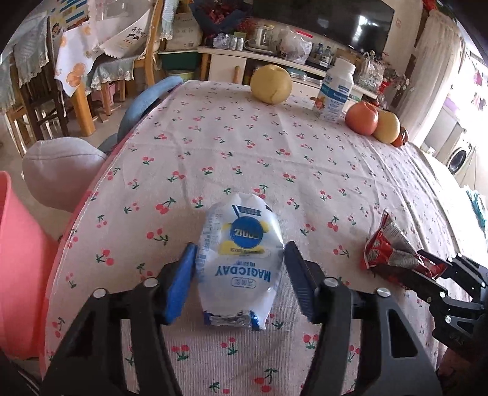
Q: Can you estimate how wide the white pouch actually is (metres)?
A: My estimate is 0.053 m.
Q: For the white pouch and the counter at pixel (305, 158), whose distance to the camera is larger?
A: My answer is the counter.
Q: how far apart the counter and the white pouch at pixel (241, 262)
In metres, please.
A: It comes to 0.166 m.
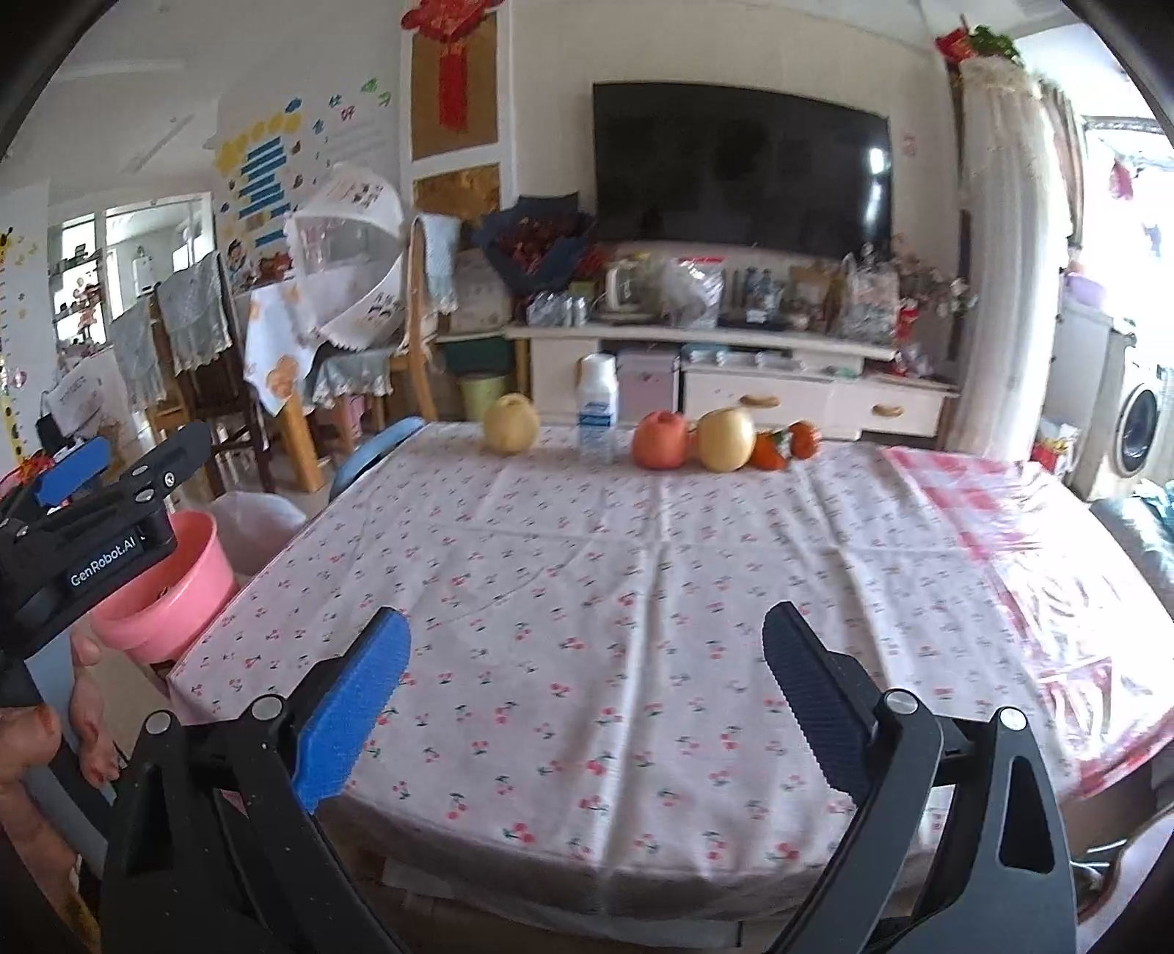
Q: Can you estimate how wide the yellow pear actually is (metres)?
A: My estimate is 0.080 m.
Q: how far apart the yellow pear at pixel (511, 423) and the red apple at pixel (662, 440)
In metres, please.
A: It comes to 0.202 m.
